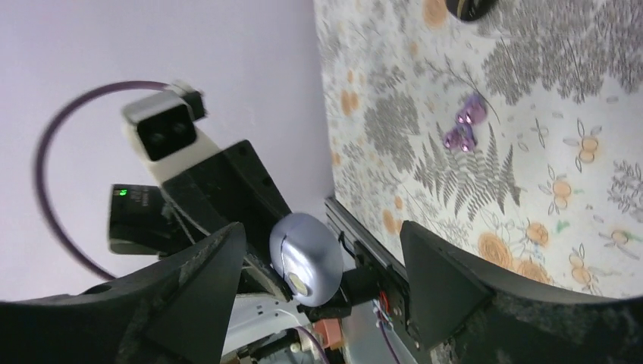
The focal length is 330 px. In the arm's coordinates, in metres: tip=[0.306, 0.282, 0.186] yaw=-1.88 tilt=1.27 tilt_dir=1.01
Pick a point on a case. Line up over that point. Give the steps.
Case: at (306, 259)
Where the gripper would land: (611, 160)
Error right in the picture ≈ -0.007 m
Error up in the picture ≈ -0.028 m
Picture right, in the arm's axes = (cos(yaw), sin(yaw)) = (cos(-1.88), sin(-1.88)) = (-0.304, -0.953)
Picture up, in the arm's axes = (-sin(yaw), cos(yaw)) = (0.953, -0.304)
Move = error right · picture right + error up · picture up = -0.007 · (-0.304, -0.953) + (-0.028) · (0.953, -0.304) = (-0.025, 0.015) m
Goal = tip + move = (0.306, 0.282) + (-0.025, 0.015) = (0.281, 0.297) m
Length of the move = √((-0.025)² + 0.015²) = 0.029 m
Lined up before the move (within 0.02 m)? 0.029 ≥ 0.02, so no
